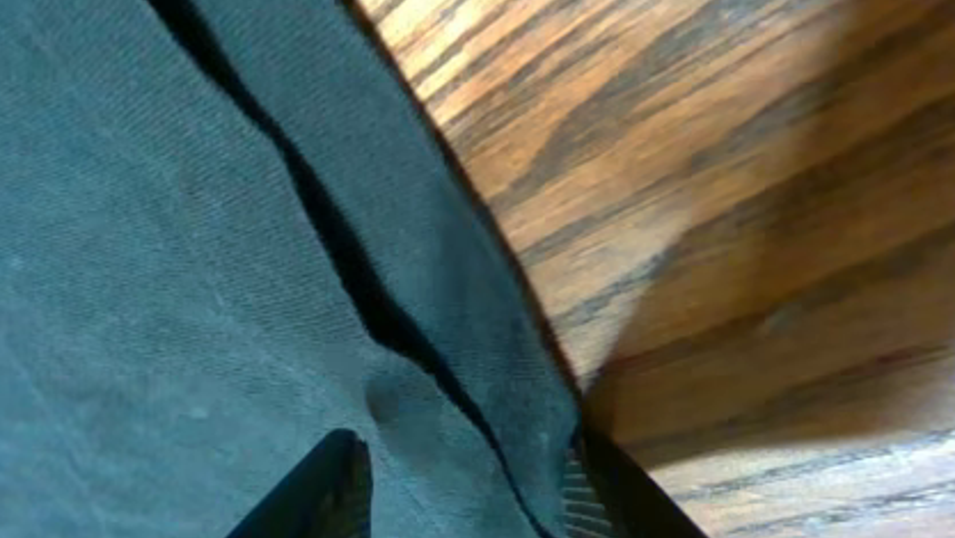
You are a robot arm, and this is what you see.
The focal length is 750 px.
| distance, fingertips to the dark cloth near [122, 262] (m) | 0.06 |
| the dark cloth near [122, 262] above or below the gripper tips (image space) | above |
